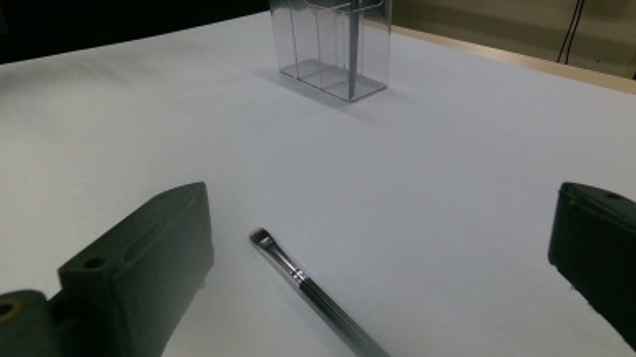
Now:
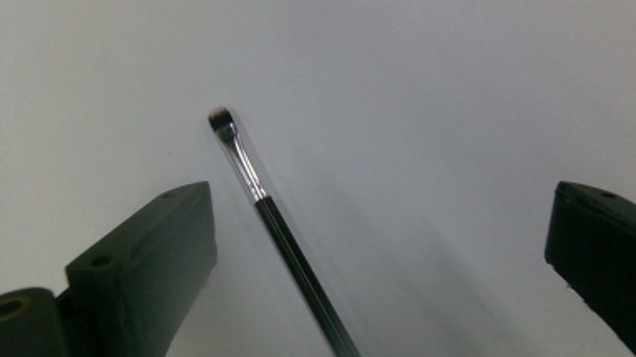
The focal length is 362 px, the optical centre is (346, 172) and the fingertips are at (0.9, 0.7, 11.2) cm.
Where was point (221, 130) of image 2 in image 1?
[260, 242]
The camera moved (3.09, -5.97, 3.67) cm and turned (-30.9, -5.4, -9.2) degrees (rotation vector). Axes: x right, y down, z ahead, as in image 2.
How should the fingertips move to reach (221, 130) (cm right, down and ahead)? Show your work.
Match in image 1: (260, 242)
Lens distortion: small
With the camera's turn undone = (260, 242) rotated by (30.9, 5.4, 9.2) degrees = (298, 29)
Parallax in y = 29 − 130 = -101 px
Pixels from centre = 29 − 172 = -143 px
Depth = (focal length × move down − pixels from centre × move ahead) / parallax = (362 × (-5.97) − (-143) × 3.67) / (-101) = (-2161.14 − (-524.81)) / (-101) = -1636.33 / (-101) = 16.2 cm
Right of the camera = (x − centre x) × depth / focal length = (221 − 346) × 16.2 / 362 = -5.6 cm
Down from the camera = (y − centre y) × depth / focal length = (130 − 172) × 16.2 / 362 = -1.9 cm
From the fingertips = (right, down, depth) − fingertips = (-5.6, -1.9, 16.2) − (0.9, 0.7, 11.2) = (-6.5, -2.6, 5.0) cm
Would the fingertips close on that exact spot? no
